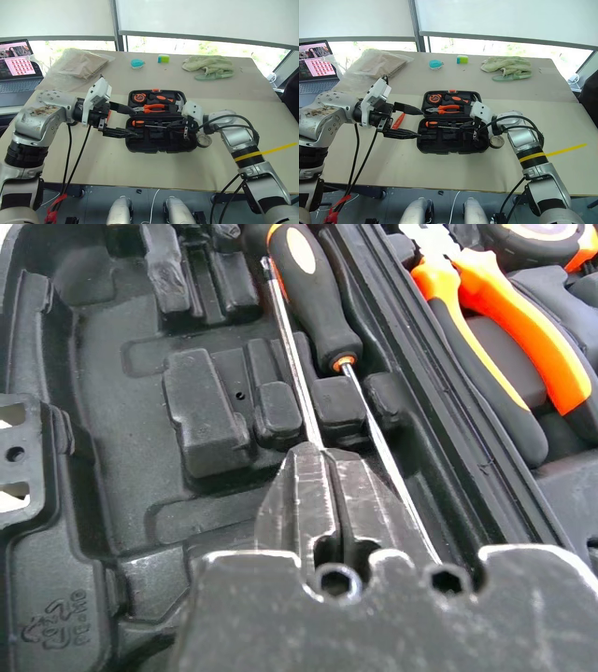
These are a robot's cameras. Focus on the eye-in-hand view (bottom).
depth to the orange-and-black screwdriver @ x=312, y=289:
6.0 inches
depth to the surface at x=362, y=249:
6.4 inches
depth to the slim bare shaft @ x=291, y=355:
5.5 inches
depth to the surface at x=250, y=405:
5.4 inches
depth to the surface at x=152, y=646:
3.9 inches
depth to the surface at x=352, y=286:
6.2 inches
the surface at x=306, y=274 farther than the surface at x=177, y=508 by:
1.2 inches
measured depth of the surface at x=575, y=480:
4.9 inches
